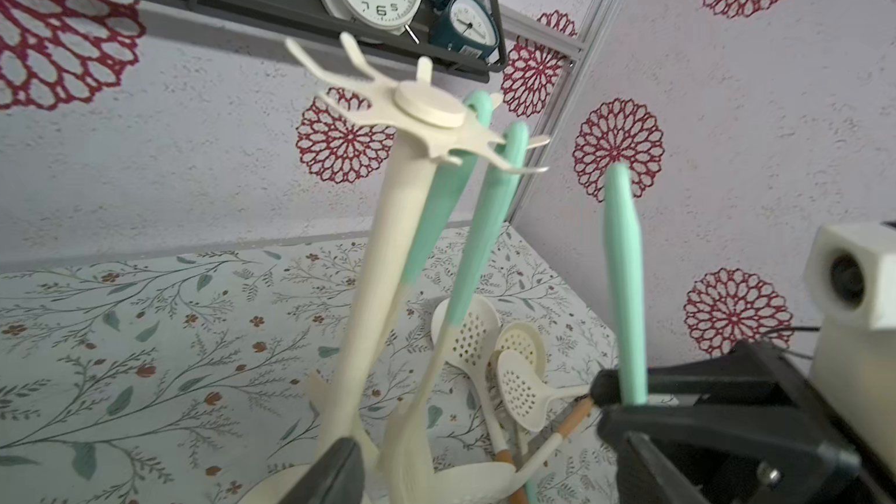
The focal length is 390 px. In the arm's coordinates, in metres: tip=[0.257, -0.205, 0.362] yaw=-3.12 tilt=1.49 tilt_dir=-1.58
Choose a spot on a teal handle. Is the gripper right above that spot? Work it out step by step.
Teal handle: at (621, 217)
Spot straight below the gripper: below the picture
Offset right in the picture ≈ 0.029 m
Offset up in the picture ≈ 0.064 m
Picture right, in the arm's axes = (cos(yaw), sin(yaw)) = (cos(-3.12), sin(-3.12)) = (-1.000, -0.022)
Picture up, in the arm's axes = (-sin(yaw), cos(yaw)) = (0.022, -1.000)
Move = offset right · picture right + offset up · picture up = 0.029 · (-1.000, -0.022) + 0.064 · (0.022, -1.000) = (-0.028, -0.065) m
Target = tip + move = (0.257, -0.205) + (-0.028, -0.065) = (0.229, -0.270) m
Distance to move = √((-0.028)² + (-0.065)²) = 0.071 m
Lined up (within 0.02 m)? 0.071 ≥ 0.02, so no
